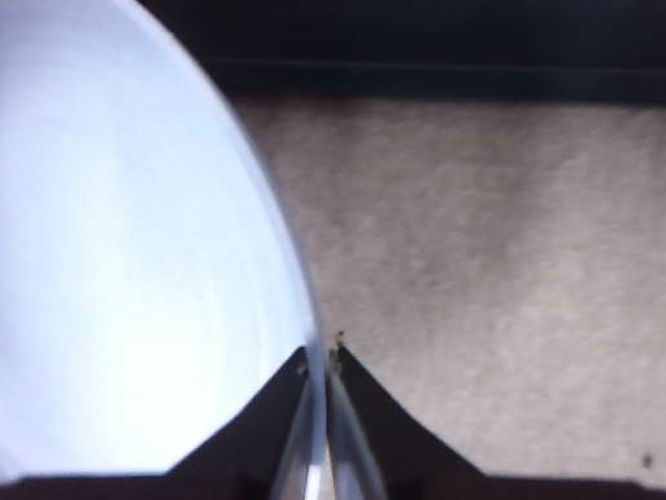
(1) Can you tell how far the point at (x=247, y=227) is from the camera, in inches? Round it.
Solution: 6
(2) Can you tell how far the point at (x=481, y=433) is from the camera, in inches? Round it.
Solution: 9
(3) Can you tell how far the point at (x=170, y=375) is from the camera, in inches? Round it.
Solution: 7
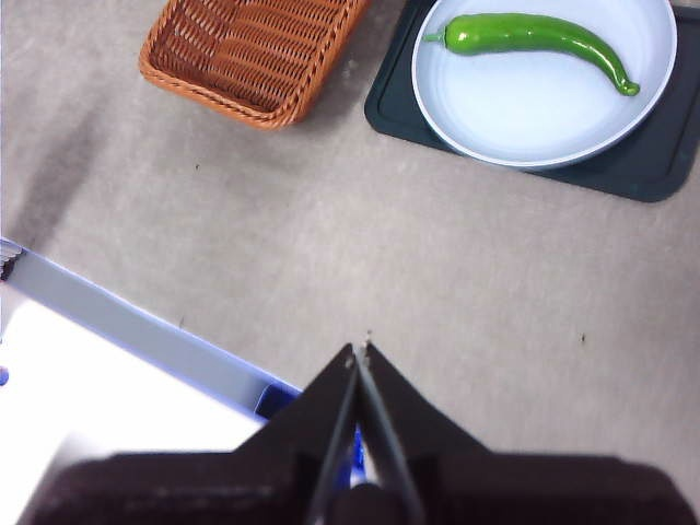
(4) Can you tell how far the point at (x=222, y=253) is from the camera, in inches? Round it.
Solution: 19
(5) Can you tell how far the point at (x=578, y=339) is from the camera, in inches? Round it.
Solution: 14
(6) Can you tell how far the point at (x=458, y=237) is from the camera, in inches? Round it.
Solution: 16
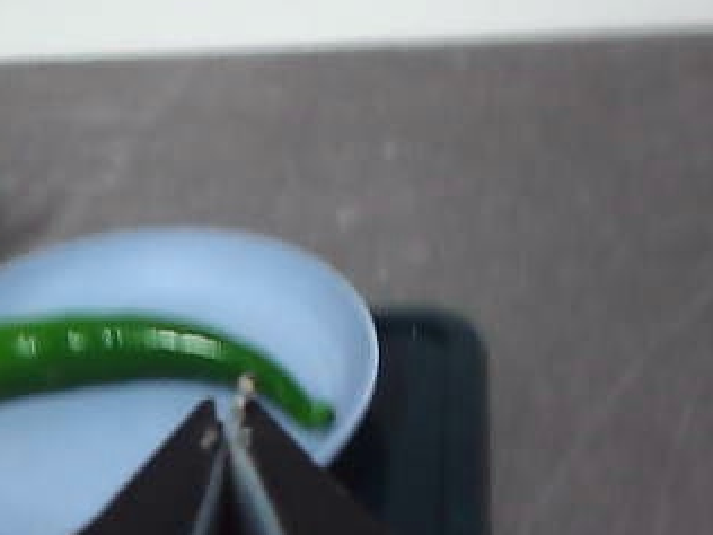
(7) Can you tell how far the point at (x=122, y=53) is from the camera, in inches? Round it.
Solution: 30
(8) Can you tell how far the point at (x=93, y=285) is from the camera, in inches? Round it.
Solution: 18
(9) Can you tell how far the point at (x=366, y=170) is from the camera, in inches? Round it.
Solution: 23
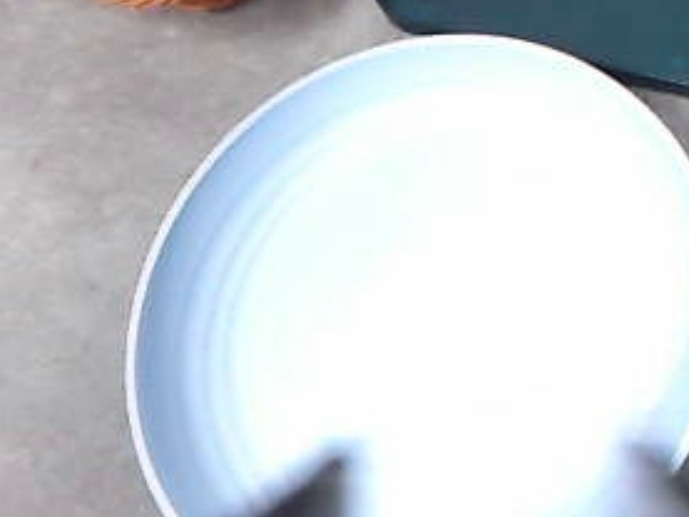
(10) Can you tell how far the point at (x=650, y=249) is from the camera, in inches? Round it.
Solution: 14
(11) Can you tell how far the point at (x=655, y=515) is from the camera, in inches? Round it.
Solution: 4
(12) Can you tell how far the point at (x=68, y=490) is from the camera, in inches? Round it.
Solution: 16
